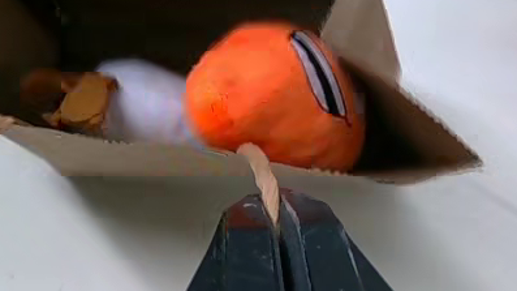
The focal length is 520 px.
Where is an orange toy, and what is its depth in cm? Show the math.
Pixel: (270, 86)
Opposite edges: (189, 74), (360, 108)
Span in the image = √((360 - 189)² + (108 - 74)²) = 174 px
Actual span ≈ 6.9 cm
Depth = focal length × actual span / span in the image = 520 × 6.9 / 174 = 20.6 cm
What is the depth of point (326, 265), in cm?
6.9
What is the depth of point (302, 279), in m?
0.07
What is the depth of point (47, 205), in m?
0.27
